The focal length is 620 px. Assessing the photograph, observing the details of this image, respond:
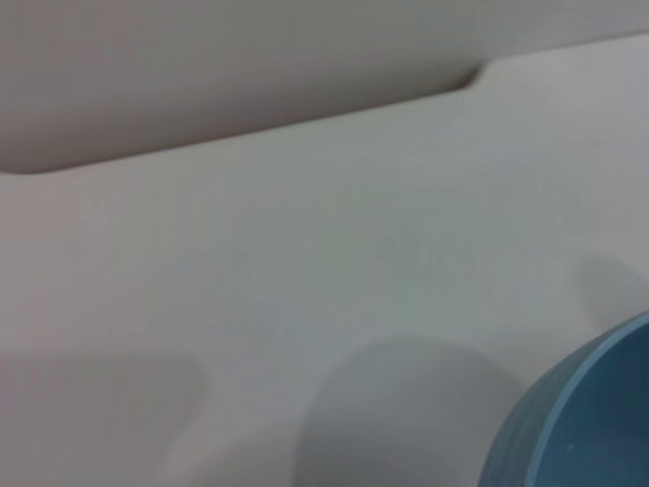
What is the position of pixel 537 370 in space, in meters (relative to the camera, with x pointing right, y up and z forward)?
(0.117, -0.067, 0.332)

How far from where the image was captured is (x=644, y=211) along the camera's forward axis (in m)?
0.443

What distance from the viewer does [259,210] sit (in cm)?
33.7

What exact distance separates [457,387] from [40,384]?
7.56 inches

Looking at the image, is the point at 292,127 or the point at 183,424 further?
the point at 292,127

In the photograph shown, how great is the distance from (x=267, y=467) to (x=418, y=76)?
0.300m

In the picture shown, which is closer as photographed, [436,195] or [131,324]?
[131,324]

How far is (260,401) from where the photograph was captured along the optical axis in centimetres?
27.5

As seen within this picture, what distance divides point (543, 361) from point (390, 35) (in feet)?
0.714

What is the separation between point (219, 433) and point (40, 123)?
0.580 ft

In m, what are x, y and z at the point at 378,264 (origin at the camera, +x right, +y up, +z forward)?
(0.034, -0.010, 0.341)

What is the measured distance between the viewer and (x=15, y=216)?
0.956ft

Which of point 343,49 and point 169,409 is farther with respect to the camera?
point 343,49

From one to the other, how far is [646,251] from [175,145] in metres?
0.315

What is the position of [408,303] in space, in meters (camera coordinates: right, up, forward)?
(0.049, -0.031, 0.331)

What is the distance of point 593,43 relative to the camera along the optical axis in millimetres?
556

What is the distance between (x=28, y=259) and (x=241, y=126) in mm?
161

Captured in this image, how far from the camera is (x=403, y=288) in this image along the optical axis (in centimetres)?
33.6

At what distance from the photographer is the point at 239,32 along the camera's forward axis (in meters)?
0.327

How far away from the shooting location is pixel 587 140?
47.2 centimetres

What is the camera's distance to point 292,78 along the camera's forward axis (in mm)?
379
